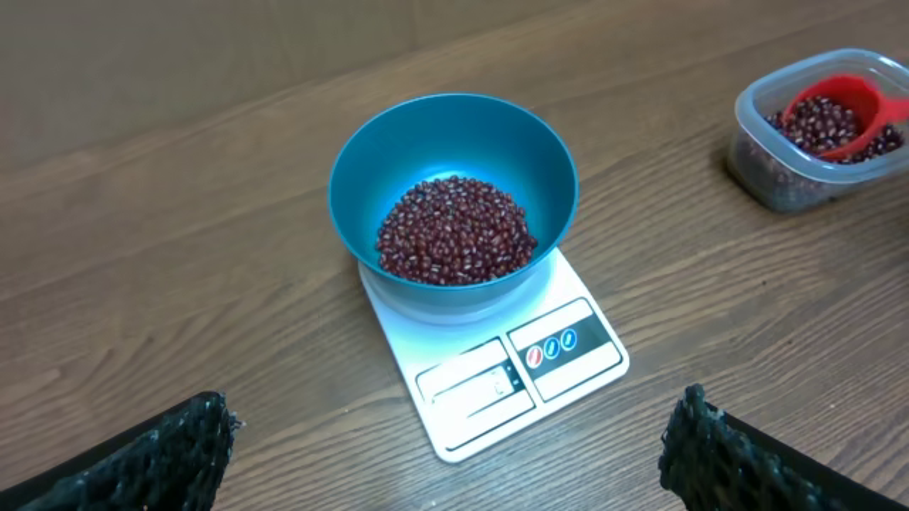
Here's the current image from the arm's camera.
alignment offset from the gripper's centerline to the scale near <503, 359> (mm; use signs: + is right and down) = 34, 138
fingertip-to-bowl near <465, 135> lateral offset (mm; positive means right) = 7
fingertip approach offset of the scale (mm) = 192
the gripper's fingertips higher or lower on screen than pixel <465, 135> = lower
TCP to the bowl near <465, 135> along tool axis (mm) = 306
